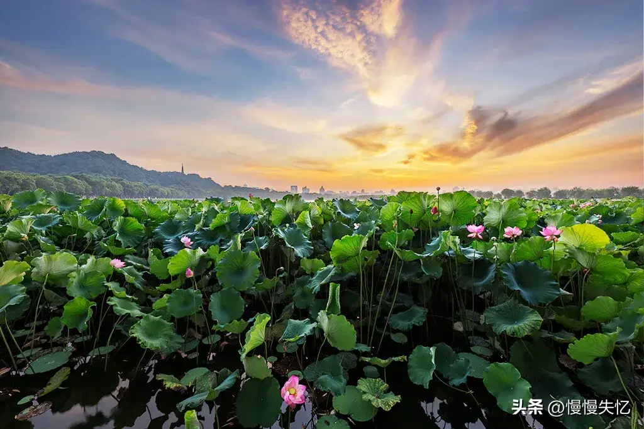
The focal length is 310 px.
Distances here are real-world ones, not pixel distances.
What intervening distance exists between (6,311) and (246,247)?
4.28ft

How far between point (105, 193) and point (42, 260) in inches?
2680

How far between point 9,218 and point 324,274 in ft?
11.8

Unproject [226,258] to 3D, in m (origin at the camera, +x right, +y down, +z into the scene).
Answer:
(-0.51, 0.23, 1.62)

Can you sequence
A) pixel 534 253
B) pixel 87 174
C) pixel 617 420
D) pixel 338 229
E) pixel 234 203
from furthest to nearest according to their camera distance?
pixel 87 174 → pixel 234 203 → pixel 338 229 → pixel 534 253 → pixel 617 420

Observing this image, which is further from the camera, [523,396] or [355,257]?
[355,257]

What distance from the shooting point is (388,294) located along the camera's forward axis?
1.87 m

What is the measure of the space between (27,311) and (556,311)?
3.38 meters

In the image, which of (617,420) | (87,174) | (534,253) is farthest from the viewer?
(87,174)

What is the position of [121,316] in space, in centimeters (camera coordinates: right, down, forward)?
(-131, 67, 199)

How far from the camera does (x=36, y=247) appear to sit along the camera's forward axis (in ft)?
8.13

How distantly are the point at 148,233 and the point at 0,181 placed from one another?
54972mm

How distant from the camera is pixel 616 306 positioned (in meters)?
1.25

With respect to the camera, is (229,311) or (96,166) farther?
(96,166)

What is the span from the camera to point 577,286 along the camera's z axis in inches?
72.0

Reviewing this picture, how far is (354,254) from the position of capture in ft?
4.99

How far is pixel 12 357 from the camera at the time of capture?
1.54 meters

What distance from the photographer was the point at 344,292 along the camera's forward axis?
6.43 feet

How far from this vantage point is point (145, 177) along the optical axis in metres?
69.7

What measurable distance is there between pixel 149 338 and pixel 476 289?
5.41 ft

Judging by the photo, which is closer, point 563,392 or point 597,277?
point 563,392

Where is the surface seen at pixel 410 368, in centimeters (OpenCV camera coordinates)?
(39, 68, 135)

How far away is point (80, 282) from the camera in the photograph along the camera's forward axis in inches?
62.7
